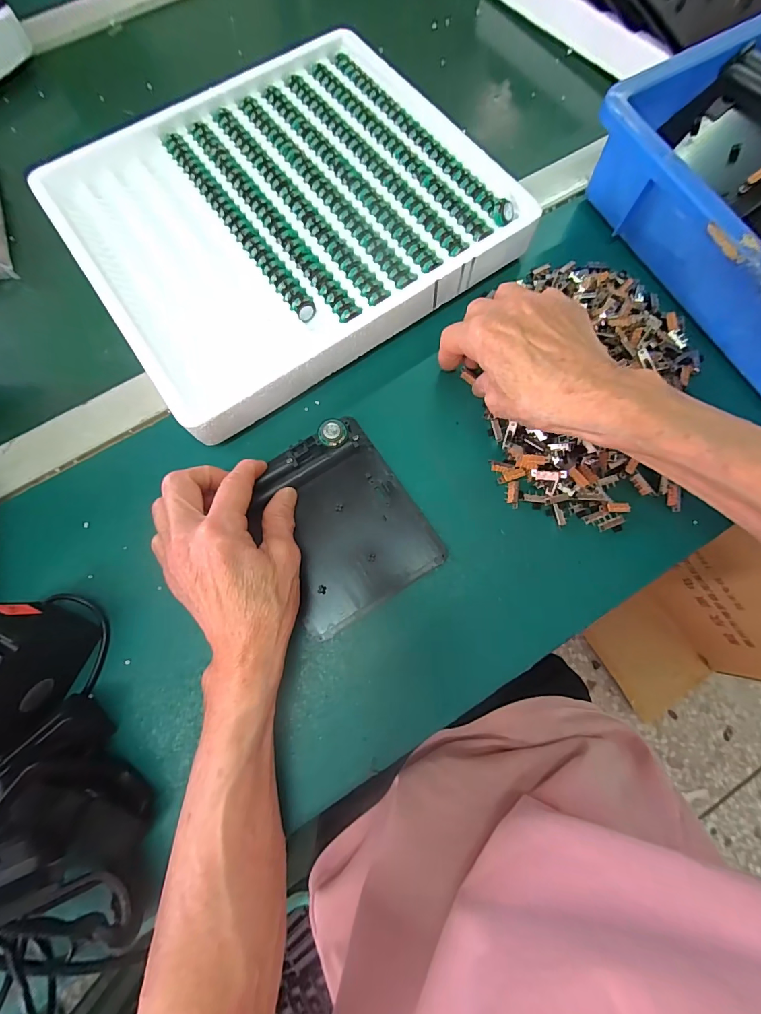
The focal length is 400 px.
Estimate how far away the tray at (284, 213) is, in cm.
31.7
